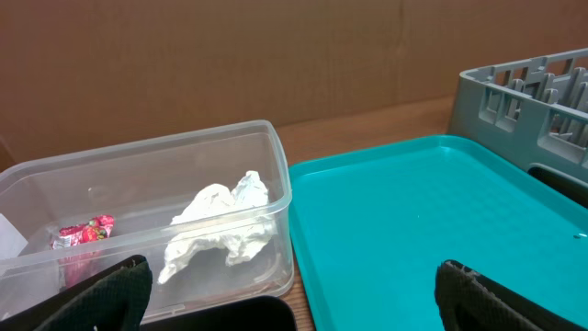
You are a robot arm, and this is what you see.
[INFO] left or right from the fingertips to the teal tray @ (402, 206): right
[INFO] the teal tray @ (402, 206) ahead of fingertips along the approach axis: 23.7 cm
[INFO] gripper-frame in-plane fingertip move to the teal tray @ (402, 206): 13.3 cm right, 13.3 cm down
